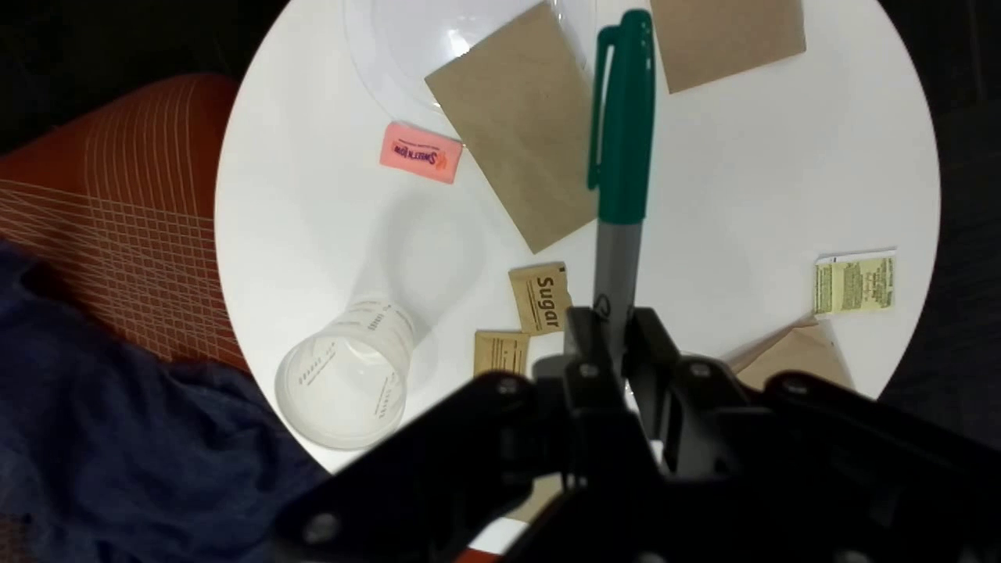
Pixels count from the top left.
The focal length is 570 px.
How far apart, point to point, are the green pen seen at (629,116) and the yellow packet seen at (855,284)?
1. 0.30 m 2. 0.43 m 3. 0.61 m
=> 2
